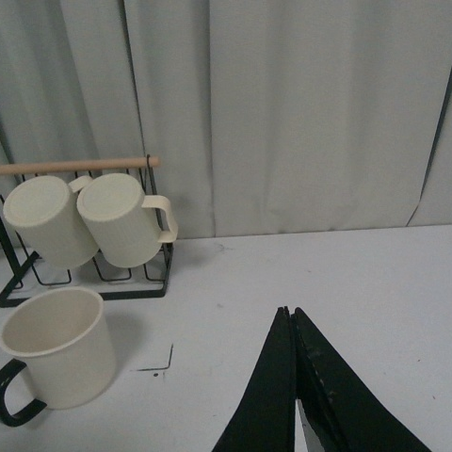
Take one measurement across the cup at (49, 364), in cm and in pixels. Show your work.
Actual size: about 11.1 cm
Edge pixels: (28, 301), (64, 408)
Size in pixels = sqrt((64 - 28)^2 + (408 - 301)^2) = 113 px
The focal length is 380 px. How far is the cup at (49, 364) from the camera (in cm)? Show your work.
Distance = focal length * actual size / size in pixels = 380 * 11.1 / 113 = 37.3 cm
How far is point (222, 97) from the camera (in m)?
0.486
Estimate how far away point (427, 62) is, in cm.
47.8
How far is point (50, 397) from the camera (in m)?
0.351
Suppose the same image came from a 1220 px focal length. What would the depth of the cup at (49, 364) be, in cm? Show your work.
Distance = focal length * actual size / size in pixels = 1220 * 11.1 / 113 = 119.8 cm
